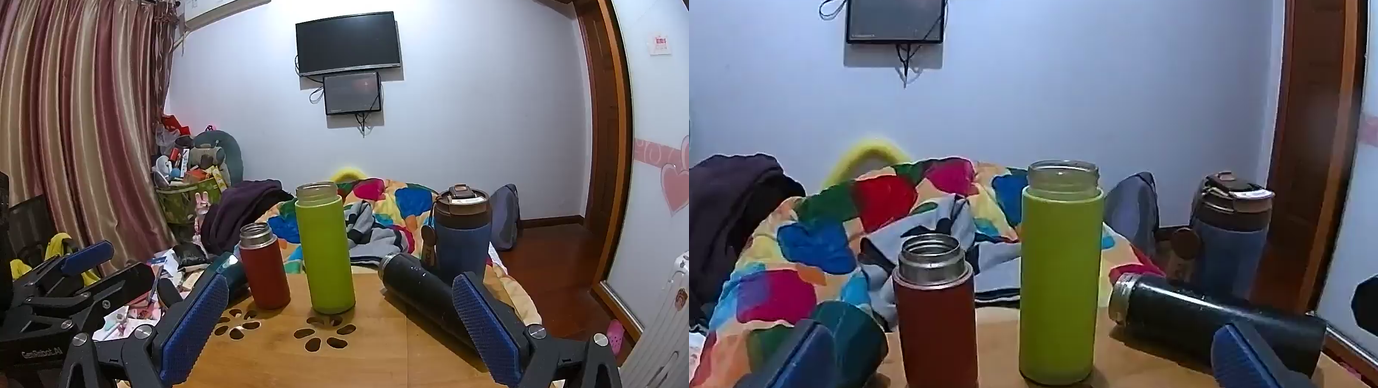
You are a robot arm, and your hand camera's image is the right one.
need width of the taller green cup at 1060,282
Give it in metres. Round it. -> around 0.06 metres
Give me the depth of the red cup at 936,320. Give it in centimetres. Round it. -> around 31 centimetres
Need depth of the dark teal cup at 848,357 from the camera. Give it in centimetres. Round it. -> around 30 centimetres
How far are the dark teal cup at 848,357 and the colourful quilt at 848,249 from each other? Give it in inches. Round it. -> around 23 inches
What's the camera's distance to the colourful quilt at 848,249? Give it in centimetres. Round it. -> around 84 centimetres
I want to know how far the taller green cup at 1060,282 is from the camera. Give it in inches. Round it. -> around 13 inches
